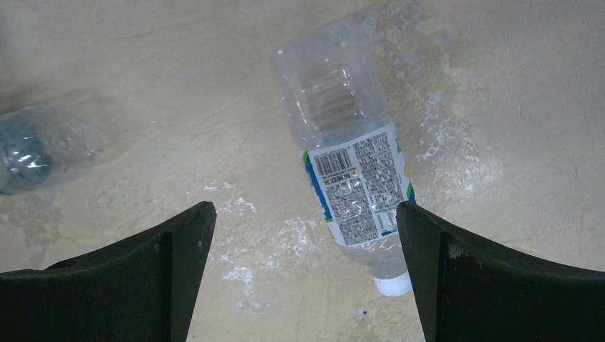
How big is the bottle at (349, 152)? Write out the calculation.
Real size ~ 20.6 cm
Edge pixels: (314, 32), (391, 295)
Size in pixels = sqrt((391 - 314)**2 + (295 - 32)**2) = 274 px
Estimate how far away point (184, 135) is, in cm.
26.6
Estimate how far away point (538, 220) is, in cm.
25.0
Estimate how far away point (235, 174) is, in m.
0.27
